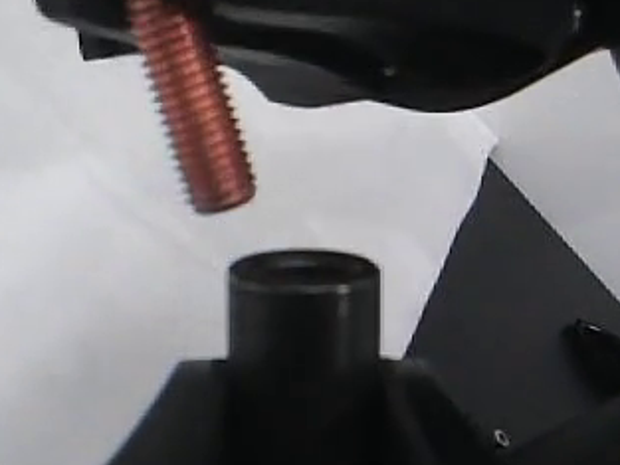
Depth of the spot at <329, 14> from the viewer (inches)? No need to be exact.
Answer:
The spot at <329, 14> has a depth from the camera of 6 inches.
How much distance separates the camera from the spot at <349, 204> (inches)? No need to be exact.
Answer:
The distance between the lens and the spot at <349, 204> is 20 inches.
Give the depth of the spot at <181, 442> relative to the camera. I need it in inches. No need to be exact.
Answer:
Looking through the camera, the spot at <181, 442> is about 4 inches away.
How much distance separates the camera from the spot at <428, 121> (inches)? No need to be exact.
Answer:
From where the picture was taken, the spot at <428, 121> is about 26 inches away.
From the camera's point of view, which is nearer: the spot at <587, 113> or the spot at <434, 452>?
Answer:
In the comparison between the spot at <587, 113> and the spot at <434, 452>, the closer to the camera is the spot at <434, 452>.
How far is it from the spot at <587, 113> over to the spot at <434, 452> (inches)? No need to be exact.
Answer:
From the spot at <587, 113> to the spot at <434, 452> it is 24 inches.
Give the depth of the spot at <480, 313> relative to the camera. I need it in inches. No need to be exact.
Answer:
From where the picture was taken, the spot at <480, 313> is about 22 inches away.
